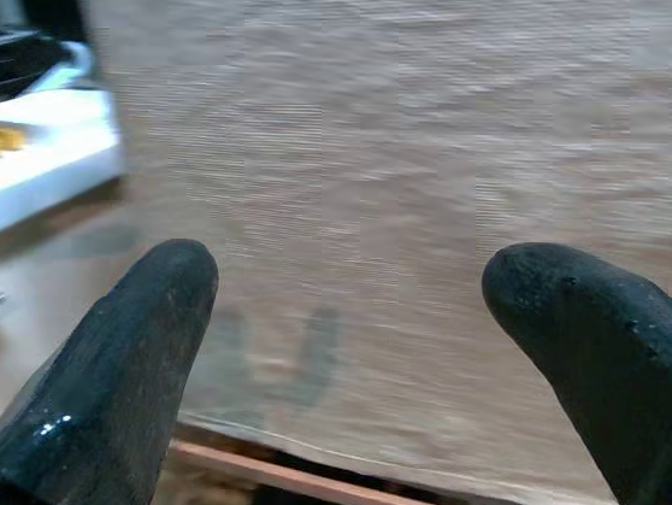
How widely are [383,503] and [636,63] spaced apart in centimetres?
28.8

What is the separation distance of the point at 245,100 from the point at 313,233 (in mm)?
74

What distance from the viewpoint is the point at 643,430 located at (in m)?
0.069

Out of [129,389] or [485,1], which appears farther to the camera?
[485,1]

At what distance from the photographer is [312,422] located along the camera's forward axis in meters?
0.320

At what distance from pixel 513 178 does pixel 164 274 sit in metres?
0.167

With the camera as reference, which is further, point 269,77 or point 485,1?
point 269,77

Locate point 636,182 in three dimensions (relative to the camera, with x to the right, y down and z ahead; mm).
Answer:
(120, -28, 196)

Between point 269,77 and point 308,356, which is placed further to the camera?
point 308,356

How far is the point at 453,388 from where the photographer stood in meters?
0.272

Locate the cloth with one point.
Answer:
[395,130]

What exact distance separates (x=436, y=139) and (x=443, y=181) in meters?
0.019

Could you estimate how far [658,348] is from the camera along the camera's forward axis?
65 millimetres

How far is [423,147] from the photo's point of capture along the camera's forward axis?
0.702 ft

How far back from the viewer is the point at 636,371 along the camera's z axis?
6.9 cm

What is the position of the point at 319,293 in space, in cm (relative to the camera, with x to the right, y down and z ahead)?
(-0.9, 2.3, 27.0)

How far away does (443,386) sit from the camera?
273mm

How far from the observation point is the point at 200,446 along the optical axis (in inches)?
14.43
